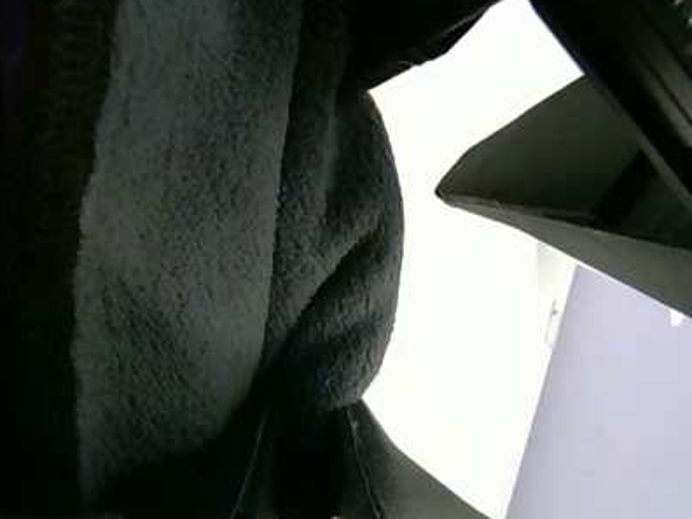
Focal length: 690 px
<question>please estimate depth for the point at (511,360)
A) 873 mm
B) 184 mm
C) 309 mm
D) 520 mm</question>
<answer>D)</answer>
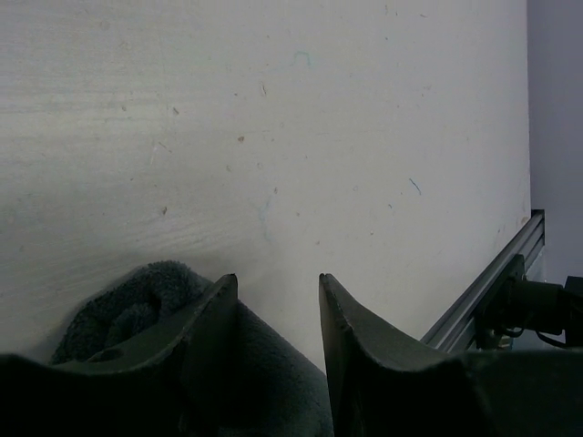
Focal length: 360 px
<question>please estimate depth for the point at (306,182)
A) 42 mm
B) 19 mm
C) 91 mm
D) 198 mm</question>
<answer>D)</answer>
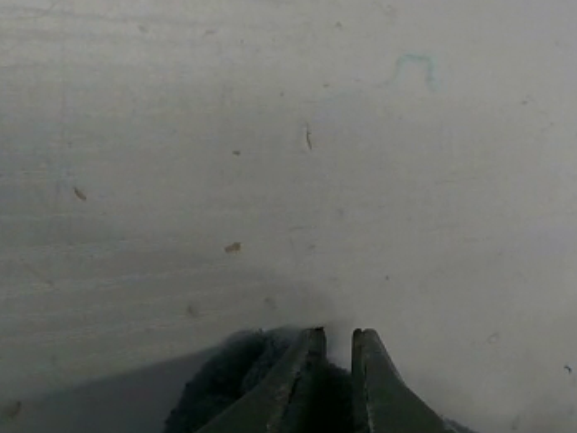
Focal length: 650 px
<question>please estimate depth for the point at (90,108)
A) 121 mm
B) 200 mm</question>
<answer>A)</answer>
